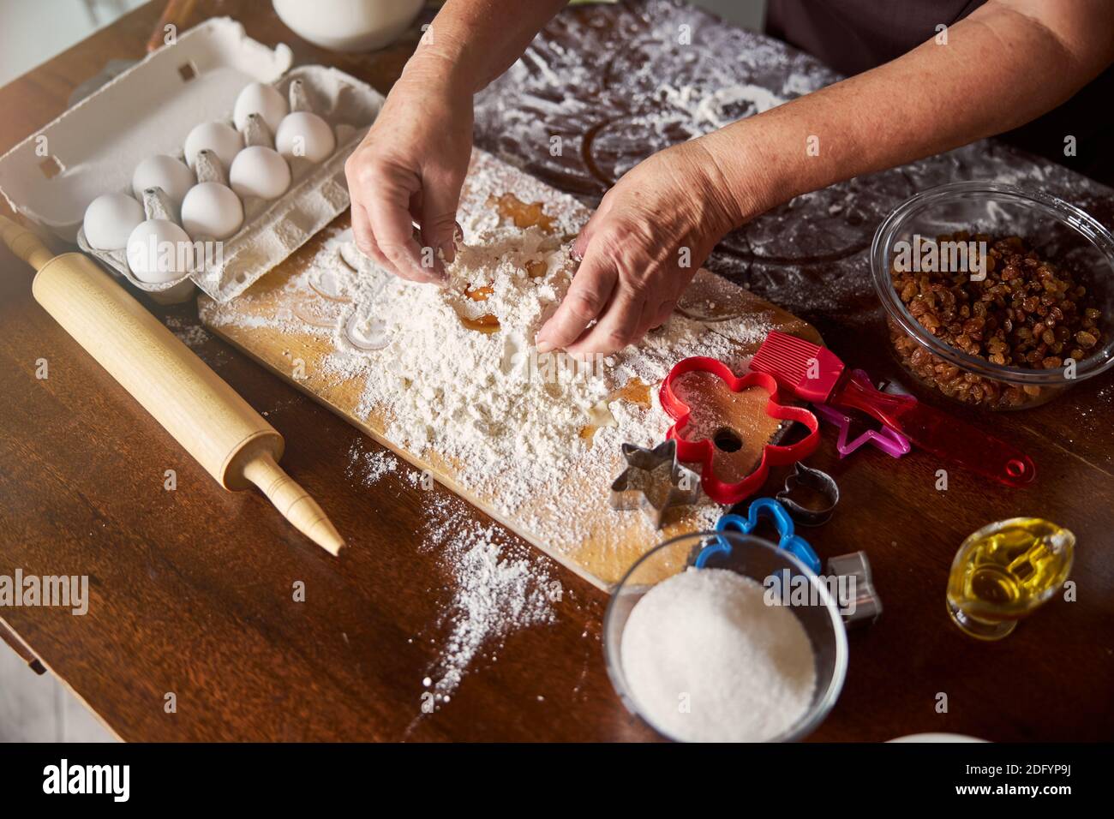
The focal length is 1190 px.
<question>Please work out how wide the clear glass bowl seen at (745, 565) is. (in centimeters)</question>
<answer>The clear glass bowl seen at (745, 565) is roughly 13.2 cm across.</answer>
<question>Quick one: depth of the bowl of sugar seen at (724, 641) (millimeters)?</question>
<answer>The bowl of sugar seen at (724, 641) appears at a camera distance of 629 mm.</answer>
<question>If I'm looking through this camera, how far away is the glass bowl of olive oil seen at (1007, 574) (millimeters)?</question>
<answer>The estimated depth of the glass bowl of olive oil seen at (1007, 574) from the camera is 689 mm.</answer>
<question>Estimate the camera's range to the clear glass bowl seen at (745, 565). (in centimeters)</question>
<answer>In this image, the depth of the clear glass bowl seen at (745, 565) is roughly 69.1 cm.</answer>
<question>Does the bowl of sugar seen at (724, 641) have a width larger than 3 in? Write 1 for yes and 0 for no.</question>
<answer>1</answer>
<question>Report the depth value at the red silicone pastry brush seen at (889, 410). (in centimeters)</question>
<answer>The red silicone pastry brush seen at (889, 410) sits 76.1 cm from the camera.</answer>
